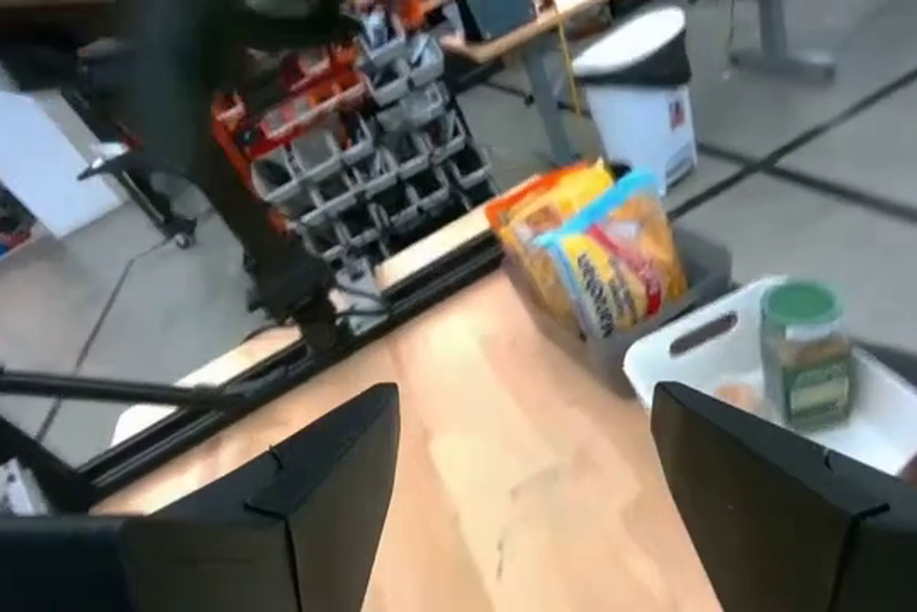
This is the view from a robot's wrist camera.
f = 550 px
Q1. Which direction should the lid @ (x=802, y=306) be nudged, right or left, to bring it sideways toward the packet @ (x=613, y=255) in the picture?
(A) left (B) right
A1. (A)

Q2. If the photo were rotated 180 degrees, which side would the packet @ (x=613, y=255) end up on, left or right?
(A) right (B) left
A2. (B)

Q3. Does the right side of the frame lie nearer to the green-lidded container @ (x=805, y=342) than the left side does?
(A) yes (B) no
A3. (A)

